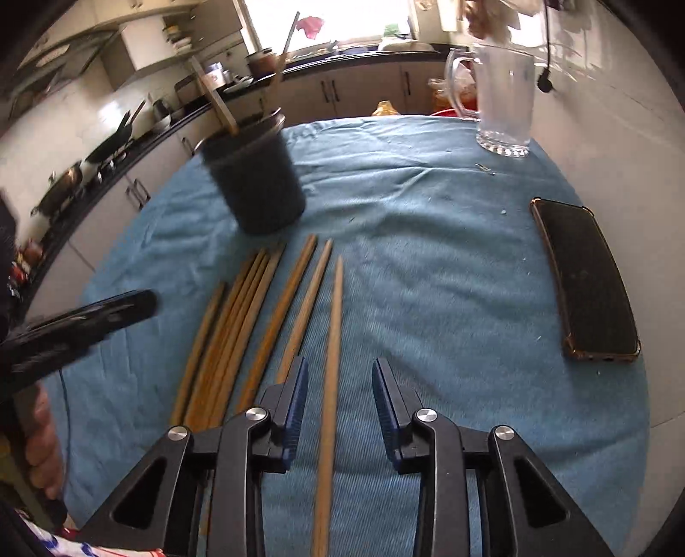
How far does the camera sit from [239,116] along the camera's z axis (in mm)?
1235

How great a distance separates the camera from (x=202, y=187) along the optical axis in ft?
1.196

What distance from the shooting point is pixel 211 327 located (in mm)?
193

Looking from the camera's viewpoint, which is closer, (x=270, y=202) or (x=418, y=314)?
(x=418, y=314)

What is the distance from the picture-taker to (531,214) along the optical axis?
0.190 metres

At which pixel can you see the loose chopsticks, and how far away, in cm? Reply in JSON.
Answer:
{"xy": [273, 316], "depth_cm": 18.0}

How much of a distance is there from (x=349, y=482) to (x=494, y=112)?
0.404 metres

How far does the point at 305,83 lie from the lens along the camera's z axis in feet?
3.381

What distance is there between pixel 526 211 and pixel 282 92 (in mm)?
1443

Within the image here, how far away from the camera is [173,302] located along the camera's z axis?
8.65 inches

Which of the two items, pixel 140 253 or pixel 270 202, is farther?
pixel 140 253

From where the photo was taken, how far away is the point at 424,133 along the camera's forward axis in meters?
0.320

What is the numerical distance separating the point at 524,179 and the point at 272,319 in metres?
0.301

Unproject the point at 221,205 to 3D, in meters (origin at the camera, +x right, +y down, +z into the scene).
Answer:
(-0.152, -0.118, 0.305)

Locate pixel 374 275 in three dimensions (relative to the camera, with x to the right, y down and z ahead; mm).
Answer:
(26, -15, 187)

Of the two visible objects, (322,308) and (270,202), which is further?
(270,202)

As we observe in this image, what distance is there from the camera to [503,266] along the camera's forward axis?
0.168 m

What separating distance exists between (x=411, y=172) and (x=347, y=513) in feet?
0.977
